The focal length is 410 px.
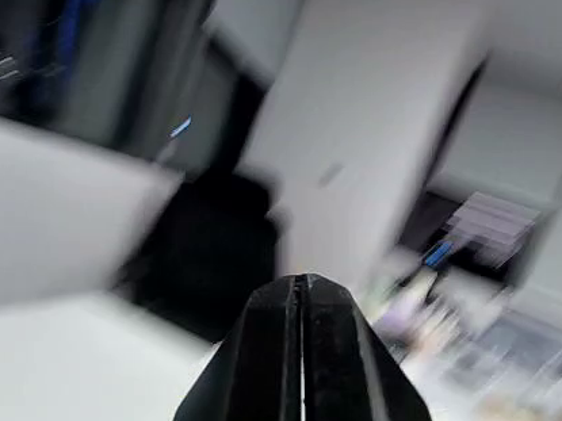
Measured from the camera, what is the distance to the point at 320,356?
6.4cm

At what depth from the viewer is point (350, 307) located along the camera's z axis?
0.075 meters

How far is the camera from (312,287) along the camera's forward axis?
0.272 feet

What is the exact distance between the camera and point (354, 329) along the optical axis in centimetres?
6.9

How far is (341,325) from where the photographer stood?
0.229ft
